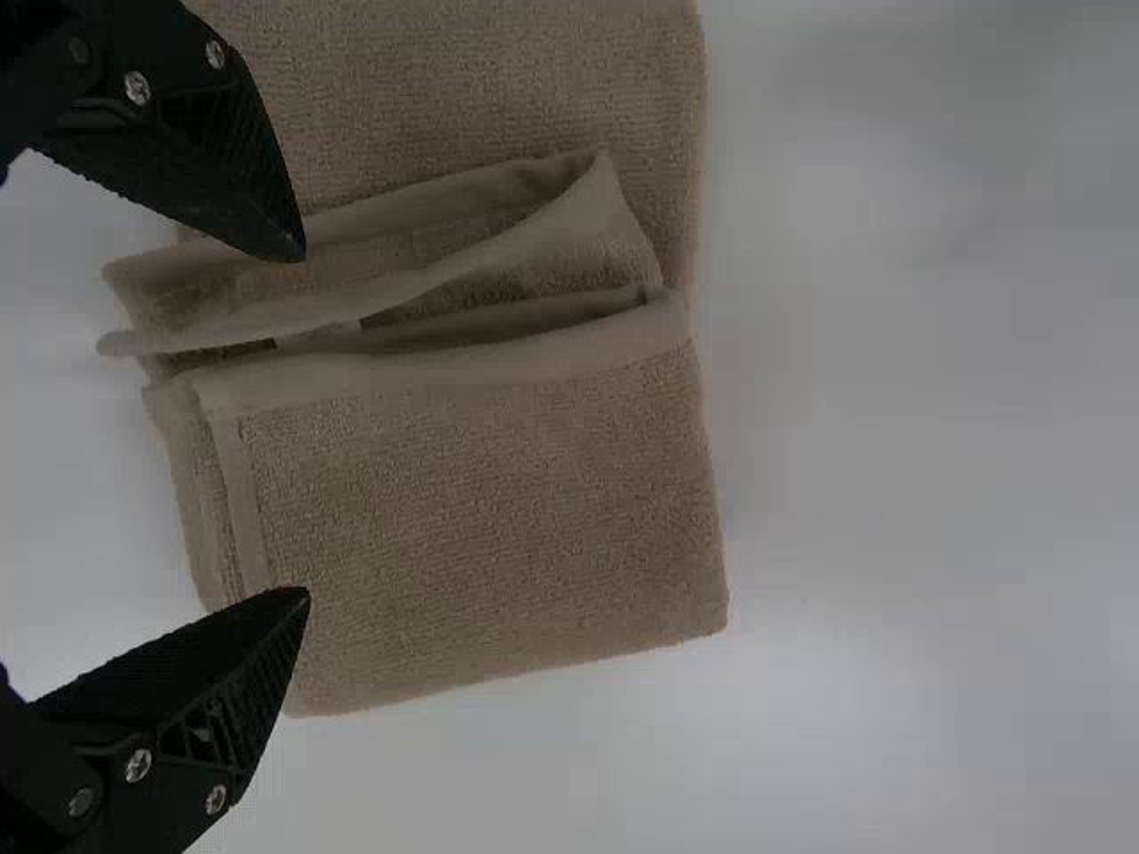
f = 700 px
I'm curious how wide the brown towel @ [433, 426] is. Measure in m. Reply in plain English. About 0.181 m across.
In this picture, how far from the camera is the brown towel @ [433, 426], in m? Reply in plain English. I'd estimate 0.237 m.
